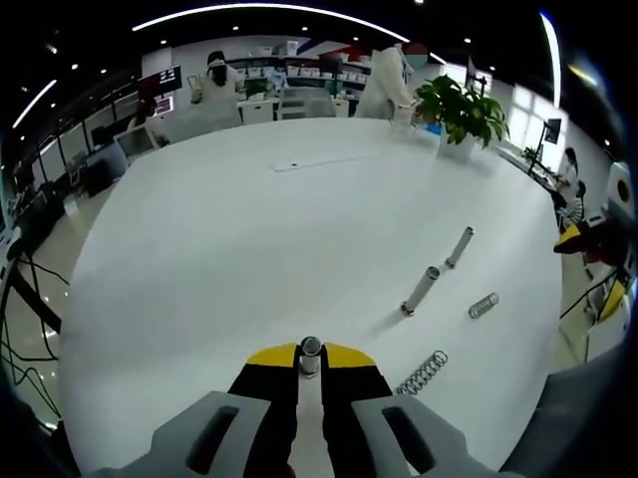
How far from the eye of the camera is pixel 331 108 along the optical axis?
209.5cm

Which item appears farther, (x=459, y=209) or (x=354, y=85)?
(x=354, y=85)

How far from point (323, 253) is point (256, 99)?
136.57 inches

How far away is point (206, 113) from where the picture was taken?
0.876m

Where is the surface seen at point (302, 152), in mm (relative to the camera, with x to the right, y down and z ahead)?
(-29, -242, 497)

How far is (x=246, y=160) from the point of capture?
45.7cm

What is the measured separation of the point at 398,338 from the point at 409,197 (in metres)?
0.271

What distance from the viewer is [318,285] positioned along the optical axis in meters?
0.209

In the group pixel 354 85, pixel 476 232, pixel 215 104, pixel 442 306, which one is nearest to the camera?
pixel 442 306

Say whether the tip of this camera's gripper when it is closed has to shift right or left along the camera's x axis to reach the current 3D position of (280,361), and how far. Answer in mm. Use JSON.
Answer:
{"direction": "left", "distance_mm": 19}

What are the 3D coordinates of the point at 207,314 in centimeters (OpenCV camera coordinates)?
(-10.1, 6.3, 17.7)

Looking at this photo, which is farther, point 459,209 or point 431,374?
point 459,209

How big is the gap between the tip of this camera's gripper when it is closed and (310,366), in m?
0.027

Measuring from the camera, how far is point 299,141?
58.0 centimetres

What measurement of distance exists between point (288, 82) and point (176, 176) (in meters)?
5.258

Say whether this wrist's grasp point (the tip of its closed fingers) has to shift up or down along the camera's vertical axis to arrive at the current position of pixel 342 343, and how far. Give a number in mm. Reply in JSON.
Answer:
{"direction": "down", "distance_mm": 22}

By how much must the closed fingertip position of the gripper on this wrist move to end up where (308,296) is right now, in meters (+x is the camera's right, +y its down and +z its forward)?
(-0.009, -0.012, 0.083)

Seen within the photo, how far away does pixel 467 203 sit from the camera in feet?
1.190

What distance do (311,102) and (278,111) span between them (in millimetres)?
500

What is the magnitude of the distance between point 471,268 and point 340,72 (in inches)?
169.35

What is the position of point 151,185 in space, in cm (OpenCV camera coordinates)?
(-39.9, -15.3, 38.8)

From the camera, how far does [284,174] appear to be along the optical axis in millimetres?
394

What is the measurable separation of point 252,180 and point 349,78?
557.2 centimetres

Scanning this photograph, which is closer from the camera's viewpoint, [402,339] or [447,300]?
[402,339]

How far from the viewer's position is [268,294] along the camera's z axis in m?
0.199

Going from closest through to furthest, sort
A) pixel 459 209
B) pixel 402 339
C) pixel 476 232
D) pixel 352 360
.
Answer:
pixel 352 360 → pixel 402 339 → pixel 476 232 → pixel 459 209

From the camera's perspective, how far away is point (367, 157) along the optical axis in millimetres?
496
